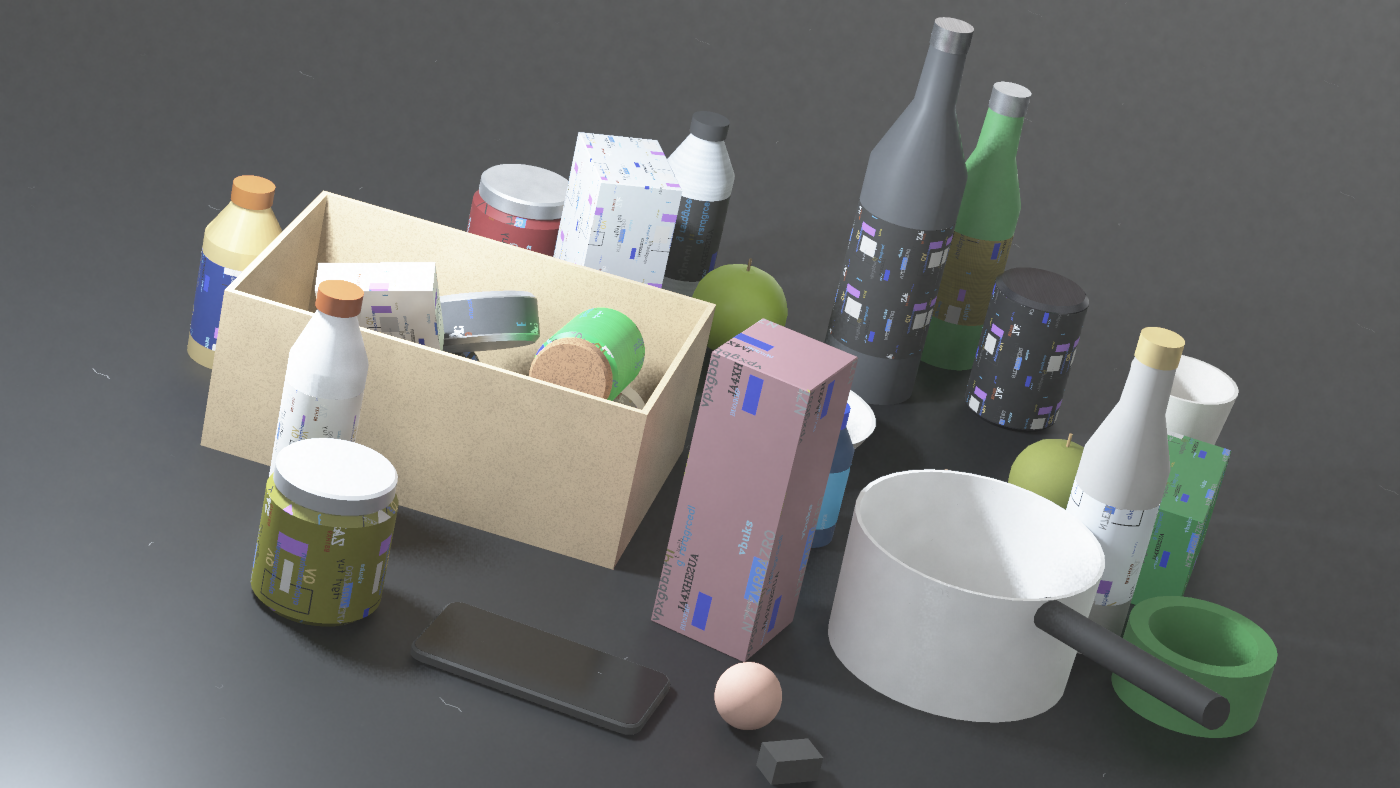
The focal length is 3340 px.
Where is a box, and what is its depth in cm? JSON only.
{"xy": [753, 488], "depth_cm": 214.5}
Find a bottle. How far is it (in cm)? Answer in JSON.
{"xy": [699, 202], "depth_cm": 264.4}
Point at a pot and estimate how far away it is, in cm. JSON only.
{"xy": [976, 633], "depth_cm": 215.2}
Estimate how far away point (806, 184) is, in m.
2.949
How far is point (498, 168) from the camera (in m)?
2.585
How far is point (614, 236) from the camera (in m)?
2.433
